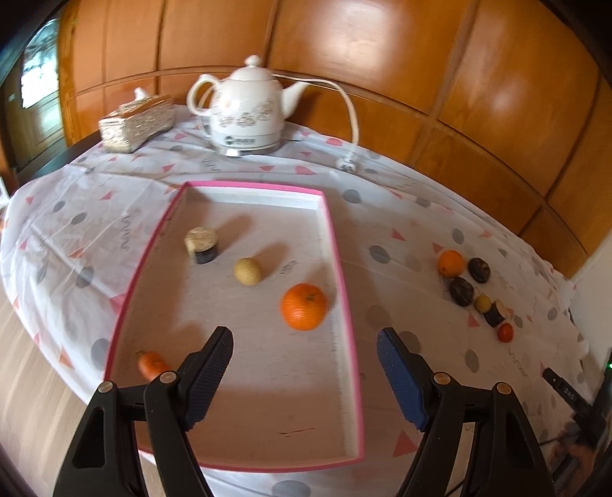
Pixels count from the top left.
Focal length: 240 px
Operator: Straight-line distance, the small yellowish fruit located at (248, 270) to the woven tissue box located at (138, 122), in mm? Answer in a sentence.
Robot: The direct distance between the small yellowish fruit located at (248, 270) and the woven tissue box located at (138, 122) works out to 459 mm.
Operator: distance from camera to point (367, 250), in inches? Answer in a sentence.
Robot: Measured from the camera, point (367, 250) is 11 in away.
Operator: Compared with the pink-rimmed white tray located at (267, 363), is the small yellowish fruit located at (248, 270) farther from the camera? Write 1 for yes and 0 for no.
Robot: 1
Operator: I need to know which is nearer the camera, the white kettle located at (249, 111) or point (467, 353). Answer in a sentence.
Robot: Comparing the white kettle located at (249, 111) and point (467, 353), the smaller distance from the camera belongs to point (467, 353).
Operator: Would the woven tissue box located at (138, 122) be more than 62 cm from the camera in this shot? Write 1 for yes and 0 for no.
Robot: 0
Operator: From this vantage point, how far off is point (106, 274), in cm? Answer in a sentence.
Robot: Point (106, 274) is at a depth of 19 cm.
